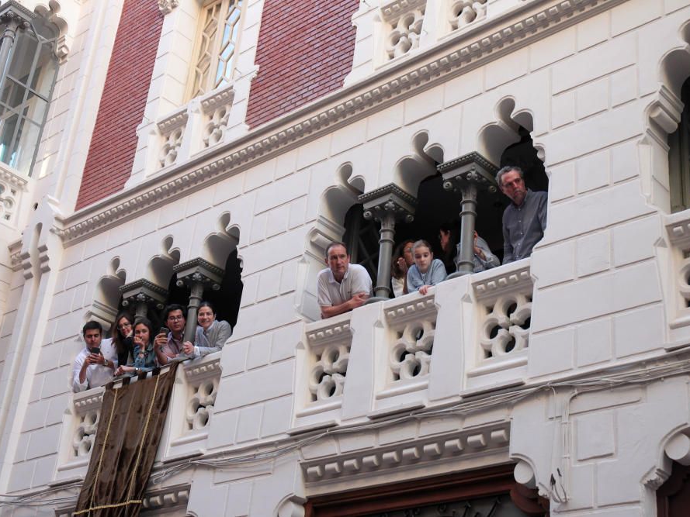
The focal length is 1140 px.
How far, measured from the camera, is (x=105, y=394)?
1358cm

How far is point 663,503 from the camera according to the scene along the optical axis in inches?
330

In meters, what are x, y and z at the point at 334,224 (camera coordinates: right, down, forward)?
(-0.11, -0.38, 12.56)

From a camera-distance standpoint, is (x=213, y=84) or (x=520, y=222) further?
(x=213, y=84)

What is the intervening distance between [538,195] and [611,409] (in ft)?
8.33

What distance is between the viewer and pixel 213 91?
49.4 ft

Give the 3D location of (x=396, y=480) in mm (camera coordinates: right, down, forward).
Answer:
(459, 1991, 10219)

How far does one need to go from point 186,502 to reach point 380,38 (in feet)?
18.4

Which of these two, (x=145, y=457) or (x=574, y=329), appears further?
(x=145, y=457)

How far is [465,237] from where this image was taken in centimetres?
1092

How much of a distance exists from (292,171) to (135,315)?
3.12m

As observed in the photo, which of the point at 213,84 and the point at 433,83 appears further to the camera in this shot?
the point at 213,84

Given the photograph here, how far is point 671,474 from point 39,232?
1038 cm

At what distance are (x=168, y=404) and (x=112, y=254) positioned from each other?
297 cm

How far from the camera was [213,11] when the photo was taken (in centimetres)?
1706

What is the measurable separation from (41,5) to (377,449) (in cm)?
1090

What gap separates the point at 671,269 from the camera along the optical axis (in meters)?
9.09

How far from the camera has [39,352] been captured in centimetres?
1521

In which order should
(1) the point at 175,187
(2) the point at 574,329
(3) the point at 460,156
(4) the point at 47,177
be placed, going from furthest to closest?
1. (4) the point at 47,177
2. (1) the point at 175,187
3. (3) the point at 460,156
4. (2) the point at 574,329

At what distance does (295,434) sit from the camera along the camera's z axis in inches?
438

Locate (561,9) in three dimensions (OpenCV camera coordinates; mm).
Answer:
(2094, -2409, 11018)

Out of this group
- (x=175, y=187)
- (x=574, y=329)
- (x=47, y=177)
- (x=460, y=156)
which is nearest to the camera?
(x=574, y=329)

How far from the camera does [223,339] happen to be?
13038 millimetres
